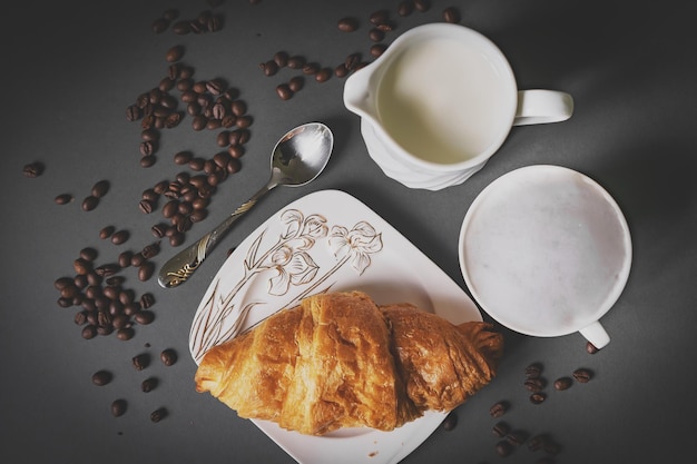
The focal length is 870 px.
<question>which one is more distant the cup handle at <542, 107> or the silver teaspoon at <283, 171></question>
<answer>As for the cup handle at <542, 107> and the silver teaspoon at <283, 171>, the farther away is the silver teaspoon.</answer>
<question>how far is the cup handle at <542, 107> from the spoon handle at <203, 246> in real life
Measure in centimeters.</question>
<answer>The spoon handle at <203, 246> and the cup handle at <542, 107> are 21.4 cm apart.</answer>
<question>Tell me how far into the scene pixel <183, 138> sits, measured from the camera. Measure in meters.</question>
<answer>Pixel <183, 138> appears at a camera distance of 0.539 m.</answer>
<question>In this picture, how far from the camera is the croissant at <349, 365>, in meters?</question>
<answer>The range from the camera to the croissant at <349, 365> is 0.444 m.</answer>
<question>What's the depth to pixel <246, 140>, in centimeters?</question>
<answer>From where the picture was taken, pixel <246, 140> is about 53.5 cm away.</answer>
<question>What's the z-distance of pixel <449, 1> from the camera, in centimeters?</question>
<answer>The estimated depth of pixel <449, 1> from the camera is 53.8 cm.</answer>
